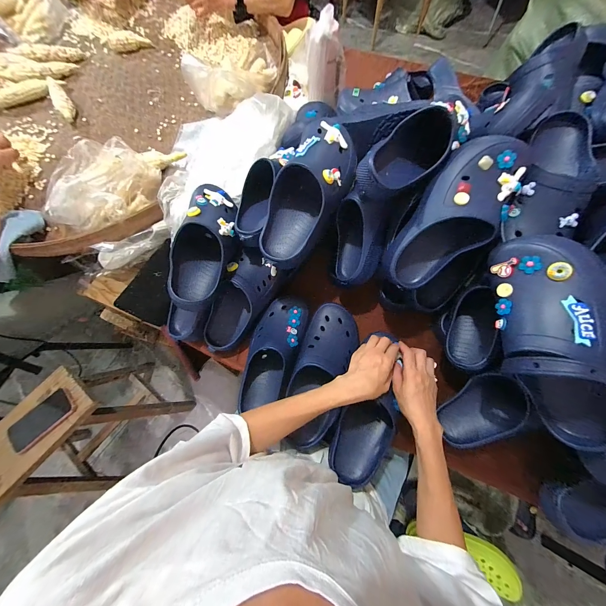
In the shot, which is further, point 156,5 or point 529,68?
point 156,5

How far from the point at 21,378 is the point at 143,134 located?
155.0cm

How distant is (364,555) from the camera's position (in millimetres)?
245

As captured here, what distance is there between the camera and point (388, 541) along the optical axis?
0.982 feet

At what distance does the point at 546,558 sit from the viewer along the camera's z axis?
936mm

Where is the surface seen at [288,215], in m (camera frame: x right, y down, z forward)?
(-0.028, -0.165, 0.500)

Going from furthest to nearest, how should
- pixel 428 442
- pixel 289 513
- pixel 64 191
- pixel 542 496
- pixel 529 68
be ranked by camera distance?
pixel 64 191 → pixel 529 68 → pixel 542 496 → pixel 428 442 → pixel 289 513

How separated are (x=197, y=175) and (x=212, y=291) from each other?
0.950 feet

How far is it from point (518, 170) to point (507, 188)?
0.120 feet

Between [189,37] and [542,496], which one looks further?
[189,37]

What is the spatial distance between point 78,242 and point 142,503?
0.638 m

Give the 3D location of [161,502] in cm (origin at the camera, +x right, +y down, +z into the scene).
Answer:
(-11.9, 16.7, 22.3)

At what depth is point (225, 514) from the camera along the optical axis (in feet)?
0.752

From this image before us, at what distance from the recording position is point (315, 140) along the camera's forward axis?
478 mm

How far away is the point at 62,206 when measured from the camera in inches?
24.84

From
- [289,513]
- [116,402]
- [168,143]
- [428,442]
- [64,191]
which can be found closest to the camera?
[289,513]

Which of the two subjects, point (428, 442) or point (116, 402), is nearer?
point (428, 442)

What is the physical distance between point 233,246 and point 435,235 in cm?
37.7

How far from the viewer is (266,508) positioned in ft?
0.803

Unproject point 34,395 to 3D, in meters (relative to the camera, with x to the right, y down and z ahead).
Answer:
(-0.746, 0.257, 0.737)

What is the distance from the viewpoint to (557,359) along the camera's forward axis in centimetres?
34.2

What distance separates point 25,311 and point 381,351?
1.027m

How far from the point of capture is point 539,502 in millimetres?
473
